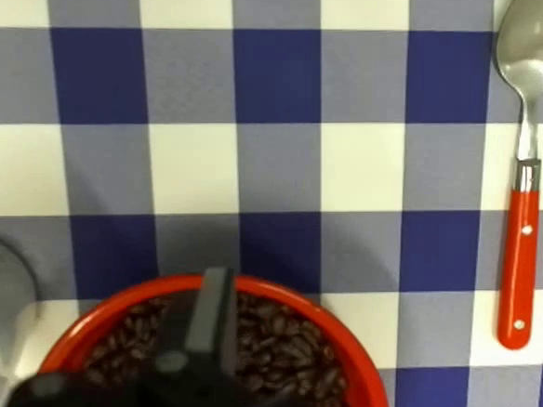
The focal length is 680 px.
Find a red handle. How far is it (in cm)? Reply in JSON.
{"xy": [515, 308], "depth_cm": 35.3}
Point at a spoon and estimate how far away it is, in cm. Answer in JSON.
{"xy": [539, 36], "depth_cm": 31.9}
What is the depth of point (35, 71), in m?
0.312
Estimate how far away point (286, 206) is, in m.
0.337
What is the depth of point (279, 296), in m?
0.295
